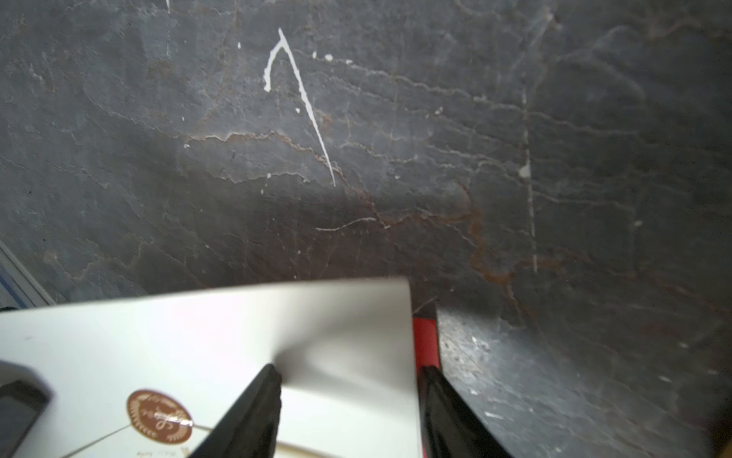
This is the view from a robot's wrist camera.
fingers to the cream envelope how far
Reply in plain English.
The Euclidean distance from the gripper fingertips to the cream envelope is 83 mm.
